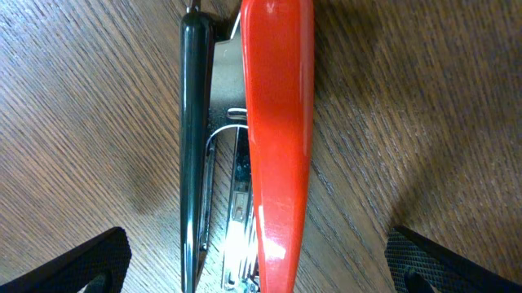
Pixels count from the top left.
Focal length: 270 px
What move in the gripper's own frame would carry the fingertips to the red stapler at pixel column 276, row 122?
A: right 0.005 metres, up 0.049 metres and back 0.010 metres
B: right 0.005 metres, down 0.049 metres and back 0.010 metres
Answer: A: right 0.005 metres, up 0.049 metres and back 0.010 metres
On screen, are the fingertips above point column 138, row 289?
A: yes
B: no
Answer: A: yes
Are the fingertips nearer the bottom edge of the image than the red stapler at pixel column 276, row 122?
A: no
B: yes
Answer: B: yes
